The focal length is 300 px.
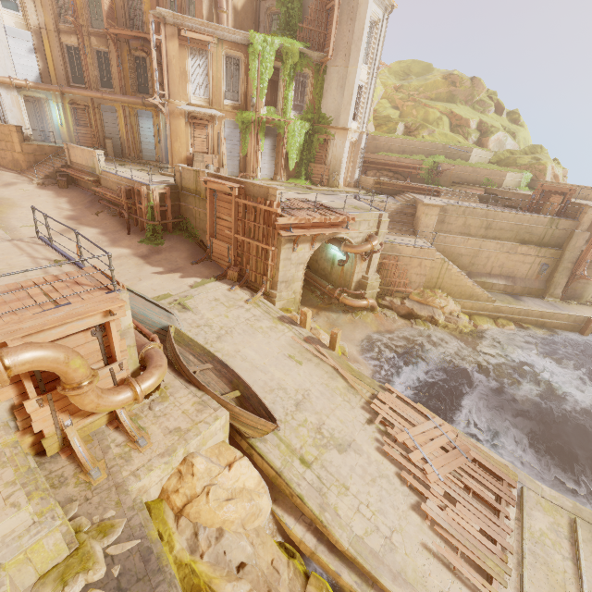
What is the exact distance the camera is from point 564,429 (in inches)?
557

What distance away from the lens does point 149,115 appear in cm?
2566

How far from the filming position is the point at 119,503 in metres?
6.11

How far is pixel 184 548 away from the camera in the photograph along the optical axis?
6.59 metres

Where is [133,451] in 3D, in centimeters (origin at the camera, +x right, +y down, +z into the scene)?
(-391, 375, 712)

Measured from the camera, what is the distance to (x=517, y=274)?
2278cm

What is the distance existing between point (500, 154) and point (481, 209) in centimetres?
1465

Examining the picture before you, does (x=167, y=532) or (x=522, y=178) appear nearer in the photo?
(x=167, y=532)

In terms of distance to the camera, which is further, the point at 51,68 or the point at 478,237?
the point at 51,68

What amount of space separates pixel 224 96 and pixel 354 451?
23538 millimetres

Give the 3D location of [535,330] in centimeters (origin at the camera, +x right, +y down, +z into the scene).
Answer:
(1703, 247, 2108)

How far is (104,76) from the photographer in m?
24.6

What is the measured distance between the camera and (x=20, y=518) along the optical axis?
4414 millimetres

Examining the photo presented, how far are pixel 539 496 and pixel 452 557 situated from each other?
15.7 feet

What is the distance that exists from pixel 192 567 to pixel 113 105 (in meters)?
31.9

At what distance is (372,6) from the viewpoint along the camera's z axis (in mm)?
20625

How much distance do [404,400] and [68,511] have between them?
36.3 feet

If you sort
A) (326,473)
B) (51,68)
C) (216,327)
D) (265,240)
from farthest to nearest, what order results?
1. (51,68)
2. (265,240)
3. (216,327)
4. (326,473)

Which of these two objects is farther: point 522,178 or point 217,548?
point 522,178

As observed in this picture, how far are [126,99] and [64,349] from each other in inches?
1050

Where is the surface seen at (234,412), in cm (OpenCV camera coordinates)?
(-183, 345, 880)

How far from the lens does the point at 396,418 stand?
36.9ft

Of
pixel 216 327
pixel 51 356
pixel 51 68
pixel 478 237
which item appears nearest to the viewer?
pixel 51 356
